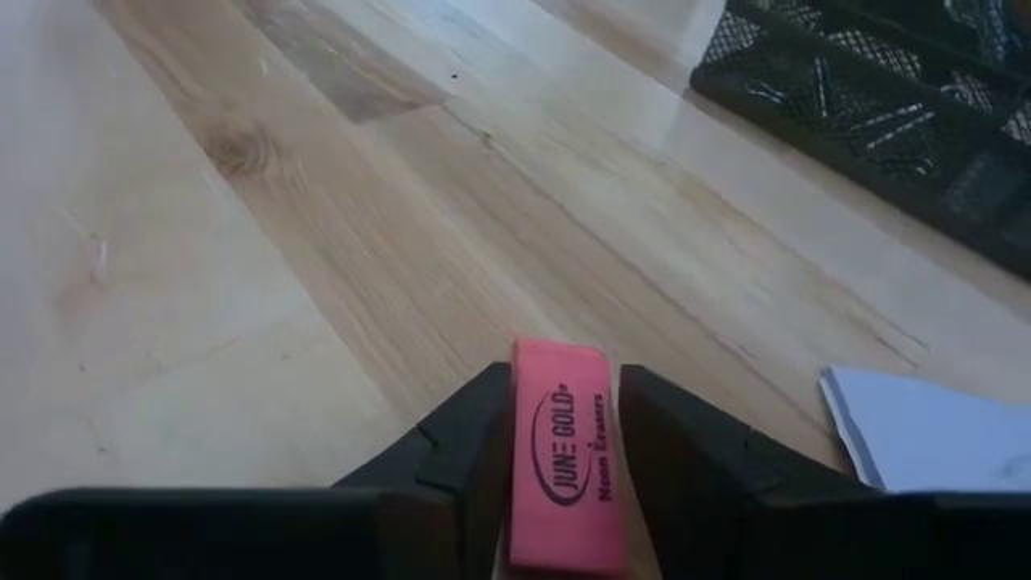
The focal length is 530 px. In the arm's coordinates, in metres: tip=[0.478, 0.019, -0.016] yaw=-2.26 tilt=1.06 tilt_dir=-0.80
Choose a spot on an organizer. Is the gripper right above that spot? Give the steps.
Organizer: at (902, 97)
Going straight down, the gripper lands at: (567, 380)
Error right in the picture: about 0.115 m
Error up in the picture: about 0.106 m
Picture right, in the arm's axes = (cos(yaw), sin(yaw)) = (cos(-2.26), sin(-2.26)) = (-0.636, -0.772)
Picture up, in the arm's axes = (-sin(yaw), cos(yaw)) = (0.772, -0.636)
Move = error right * picture right + error up * picture up = 0.115 * (-0.636, -0.772) + 0.106 * (0.772, -0.636) = (0.009, -0.156) m
Goal = tip + move = (0.478, 0.019) + (0.009, -0.156) = (0.487, -0.137) m
Distance to move = sqrt(0.009^2 + (-0.156)^2) = 0.156 m
Lined up (within 0.02 m)? 0.156 >= 0.02, so no
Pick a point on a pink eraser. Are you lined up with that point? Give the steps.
Pink eraser: at (564, 451)
Going straight down, the gripper lands at: (567, 380)
Error right in the picture: about -0.005 m
Error up in the picture: about -0.019 m
Picture right, in the arm's axes = (cos(yaw), sin(yaw)) = (cos(-2.26), sin(-2.26)) = (-0.636, -0.772)
Picture up, in the arm's axes = (-sin(yaw), cos(yaw)) = (0.772, -0.636)
Move = error right * picture right + error up * picture up = -0.005 * (-0.636, -0.772) + (-0.019) * (0.772, -0.636) = (-0.011, 0.016) m
Goal = tip + move = (0.478, 0.019) + (-0.011, 0.016) = (0.467, 0.035) m
Distance to move = sqrt((-0.011)^2 + 0.016^2) = 0.019 m
Lined up (within 0.02 m)? 0.019 < 0.02, so yes
